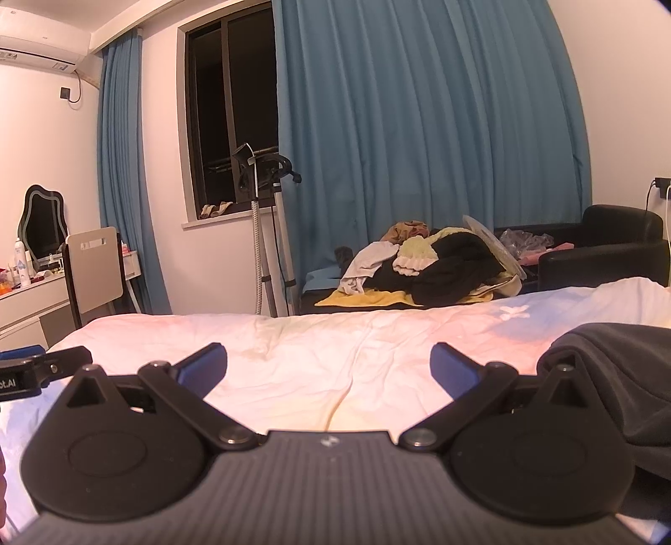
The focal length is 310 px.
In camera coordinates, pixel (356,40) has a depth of 1.32 meters.
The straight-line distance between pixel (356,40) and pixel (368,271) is 1.22 meters.
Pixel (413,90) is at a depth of 1.35 meters.
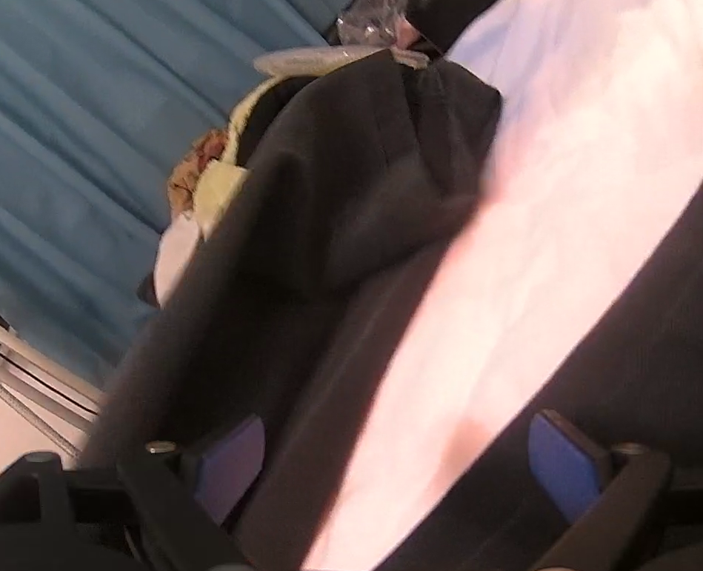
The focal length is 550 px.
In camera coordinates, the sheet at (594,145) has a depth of 0.25 meters.
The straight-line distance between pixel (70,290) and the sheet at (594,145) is 1.42 meters.
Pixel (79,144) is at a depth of 1.27 meters.
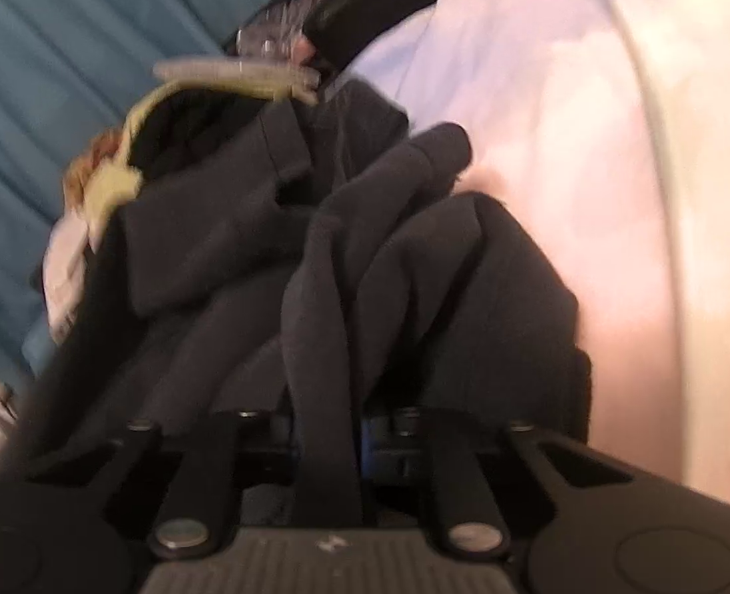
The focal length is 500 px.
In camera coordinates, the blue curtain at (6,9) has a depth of 0.86 meters.
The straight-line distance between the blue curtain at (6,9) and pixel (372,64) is 1.18 meters.
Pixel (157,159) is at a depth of 0.80 meters.
